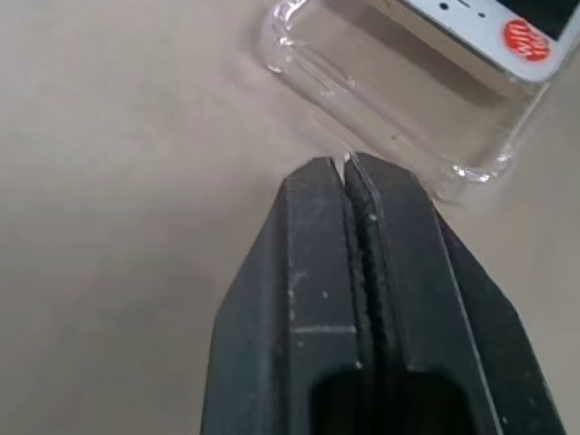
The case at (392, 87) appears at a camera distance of 5.2 inches.
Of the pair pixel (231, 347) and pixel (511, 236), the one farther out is pixel (511, 236).
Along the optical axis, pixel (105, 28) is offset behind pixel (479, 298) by 2.2 inches.
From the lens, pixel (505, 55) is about 5.0 inches away.
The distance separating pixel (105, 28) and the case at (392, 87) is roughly 2.3 inches.
